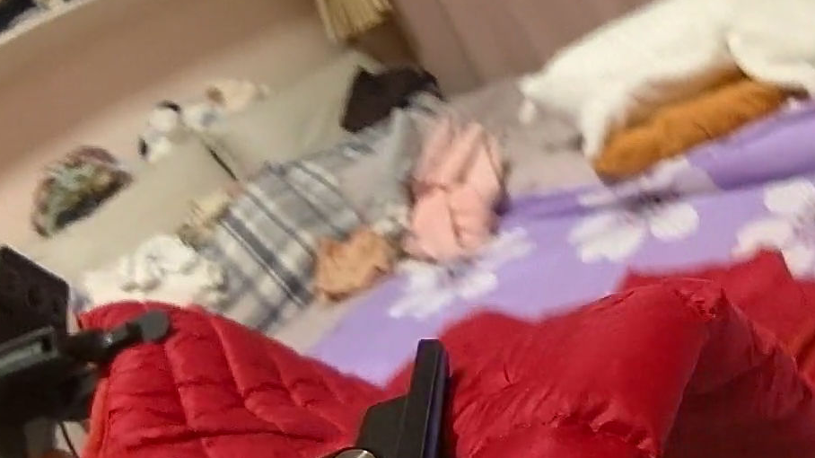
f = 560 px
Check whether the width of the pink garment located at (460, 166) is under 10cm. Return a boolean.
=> False
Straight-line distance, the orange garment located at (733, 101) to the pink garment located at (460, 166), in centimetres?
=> 51.2cm
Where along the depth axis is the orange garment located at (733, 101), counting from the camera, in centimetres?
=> 66.2cm
